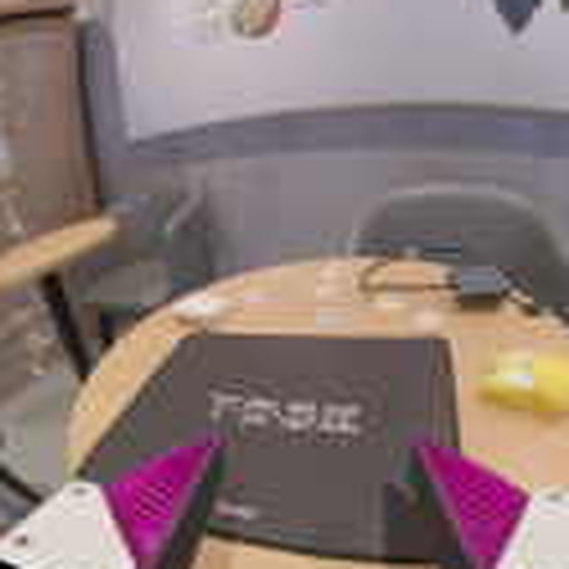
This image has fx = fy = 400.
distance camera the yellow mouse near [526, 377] ~277 mm
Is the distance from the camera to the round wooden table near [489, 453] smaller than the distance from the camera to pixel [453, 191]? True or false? true
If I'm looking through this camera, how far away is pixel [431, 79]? ~1144 mm
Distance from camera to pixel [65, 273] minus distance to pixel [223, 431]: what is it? ~1502 mm
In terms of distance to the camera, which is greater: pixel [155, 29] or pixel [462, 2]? pixel [155, 29]
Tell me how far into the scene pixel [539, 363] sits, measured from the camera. ~278 mm
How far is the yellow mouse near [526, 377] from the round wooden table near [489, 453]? ~78 mm
